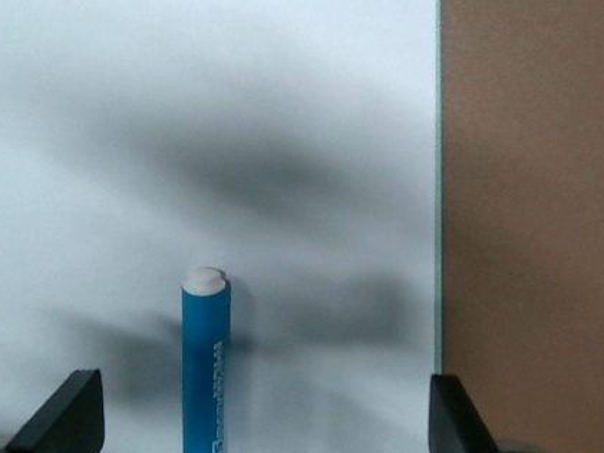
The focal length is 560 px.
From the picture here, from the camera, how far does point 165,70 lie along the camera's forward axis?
0.187m

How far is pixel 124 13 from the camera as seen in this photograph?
0.182m

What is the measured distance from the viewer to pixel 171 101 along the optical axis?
19.0cm

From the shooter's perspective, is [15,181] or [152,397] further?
[152,397]

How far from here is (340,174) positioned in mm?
198

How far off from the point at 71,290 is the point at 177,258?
0.041 m

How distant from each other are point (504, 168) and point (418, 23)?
0.061m

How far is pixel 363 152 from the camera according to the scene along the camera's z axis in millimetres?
196

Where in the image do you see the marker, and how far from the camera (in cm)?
(204, 392), 20.6 cm

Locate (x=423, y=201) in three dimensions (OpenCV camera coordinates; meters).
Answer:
(0.044, -0.009, 0.201)

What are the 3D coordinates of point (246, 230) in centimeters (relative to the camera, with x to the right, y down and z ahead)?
(-2.0, 0.1, 20.2)

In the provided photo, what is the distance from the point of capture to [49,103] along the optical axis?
0.621 ft

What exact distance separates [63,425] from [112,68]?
0.115m

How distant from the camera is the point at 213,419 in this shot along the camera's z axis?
21.0 centimetres

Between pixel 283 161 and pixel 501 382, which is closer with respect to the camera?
pixel 283 161

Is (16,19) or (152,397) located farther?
(152,397)

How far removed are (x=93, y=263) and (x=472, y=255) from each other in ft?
0.459

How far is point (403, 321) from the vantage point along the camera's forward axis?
21.3cm
